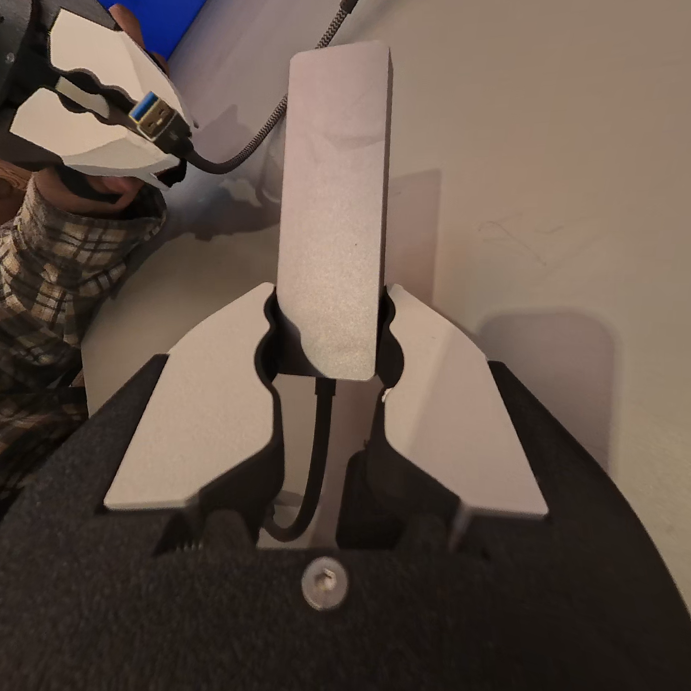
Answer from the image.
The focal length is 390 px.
<question>Estimate how far the plug near (x=155, y=119) lies from the spot at pixel (x=492, y=329) in the physical scene. [meters] Return JSON.</question>
<answer>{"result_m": 0.162}</answer>
<question>Is the spot at pixel (x=621, y=616) at less than 0.042 metres from the camera? Return JSON.</question>
<answer>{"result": false}</answer>
<question>Tell which is farther away: the spot at pixel (x=49, y=234) or the spot at pixel (x=683, y=97). Return JSON.</question>
<answer>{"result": "spot at pixel (x=49, y=234)"}</answer>
<question>How far off is the spot at pixel (x=492, y=518) from the spot at pixel (x=571, y=397) in meters? Return JSON.</question>
<answer>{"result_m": 0.104}</answer>
<question>Depth-wise, which is further back, the plug near (x=155, y=119) or the spot at pixel (x=492, y=518)? Return JSON.</question>
<answer>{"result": "plug near (x=155, y=119)"}</answer>
